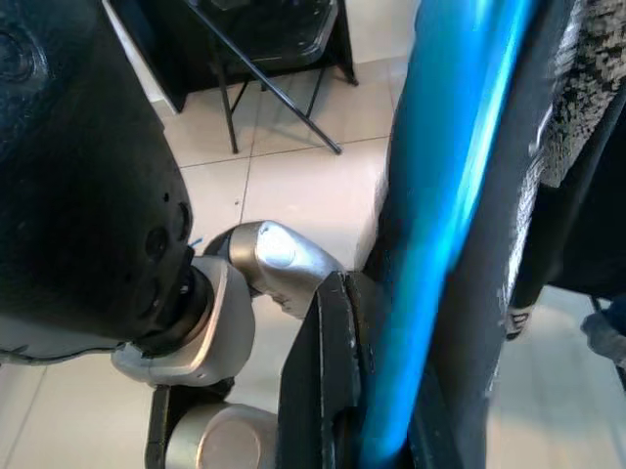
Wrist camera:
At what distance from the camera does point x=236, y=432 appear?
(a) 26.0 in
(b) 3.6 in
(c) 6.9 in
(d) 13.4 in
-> d
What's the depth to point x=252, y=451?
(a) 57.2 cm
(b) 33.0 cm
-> b
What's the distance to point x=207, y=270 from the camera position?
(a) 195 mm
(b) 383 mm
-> b
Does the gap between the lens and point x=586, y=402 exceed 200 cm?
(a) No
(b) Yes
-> a
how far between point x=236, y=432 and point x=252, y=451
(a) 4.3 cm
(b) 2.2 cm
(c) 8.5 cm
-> b
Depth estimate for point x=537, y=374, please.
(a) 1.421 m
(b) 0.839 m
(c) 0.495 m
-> b
